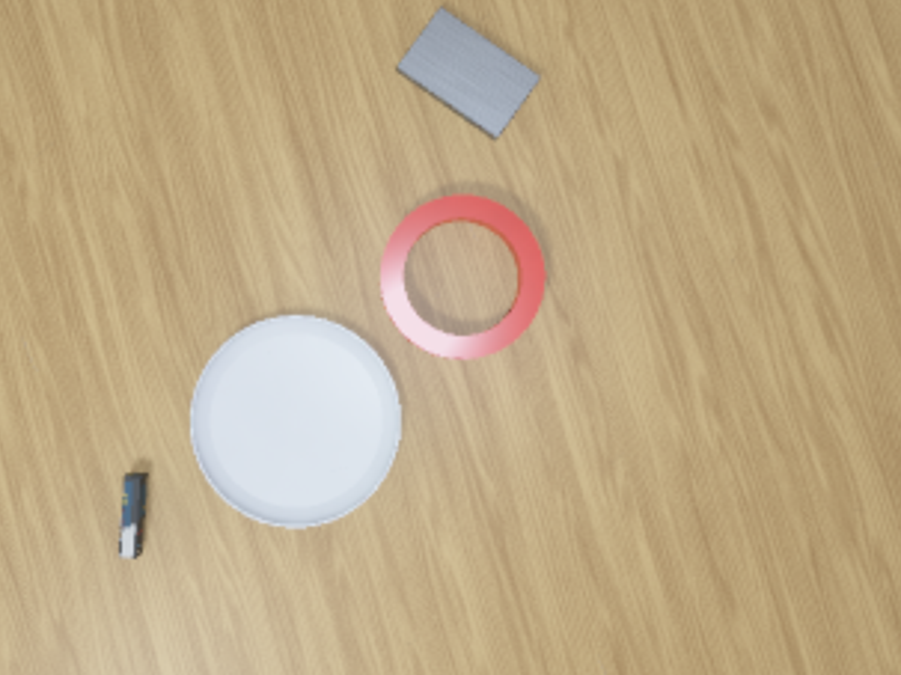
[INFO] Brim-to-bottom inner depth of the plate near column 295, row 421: 1.0 cm
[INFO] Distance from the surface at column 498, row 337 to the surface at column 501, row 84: 16.6 cm
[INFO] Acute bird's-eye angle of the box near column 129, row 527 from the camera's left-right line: 87°
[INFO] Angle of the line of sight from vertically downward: 4°
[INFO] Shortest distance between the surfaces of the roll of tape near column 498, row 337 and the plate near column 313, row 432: 2.1 cm
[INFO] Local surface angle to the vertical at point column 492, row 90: 90°
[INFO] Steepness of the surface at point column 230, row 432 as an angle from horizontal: 0°
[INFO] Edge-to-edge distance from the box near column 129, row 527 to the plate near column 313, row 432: 3.5 cm
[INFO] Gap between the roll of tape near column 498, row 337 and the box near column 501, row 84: 4.1 cm
